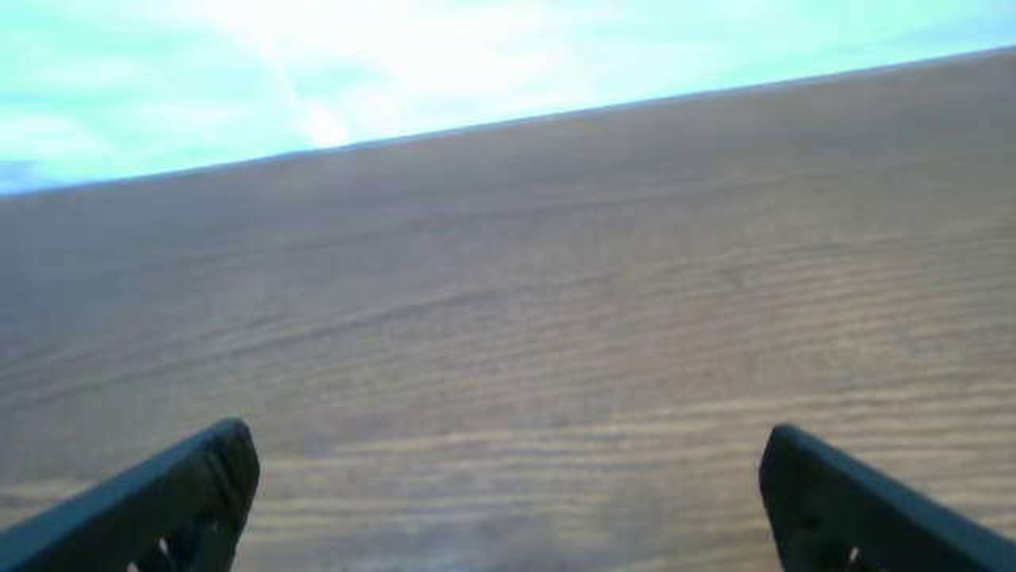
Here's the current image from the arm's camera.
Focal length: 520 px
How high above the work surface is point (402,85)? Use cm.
5.7 centimetres
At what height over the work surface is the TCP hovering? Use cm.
19.7 centimetres
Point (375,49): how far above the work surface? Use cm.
9.8 centimetres
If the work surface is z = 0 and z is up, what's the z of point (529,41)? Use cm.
8.3 centimetres
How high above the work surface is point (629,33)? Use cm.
7.7 centimetres
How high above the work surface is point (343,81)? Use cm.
7.1 centimetres
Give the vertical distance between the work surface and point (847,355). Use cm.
0.0 centimetres
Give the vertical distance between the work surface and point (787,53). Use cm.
3.1 centimetres
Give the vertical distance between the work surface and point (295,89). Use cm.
7.0 centimetres
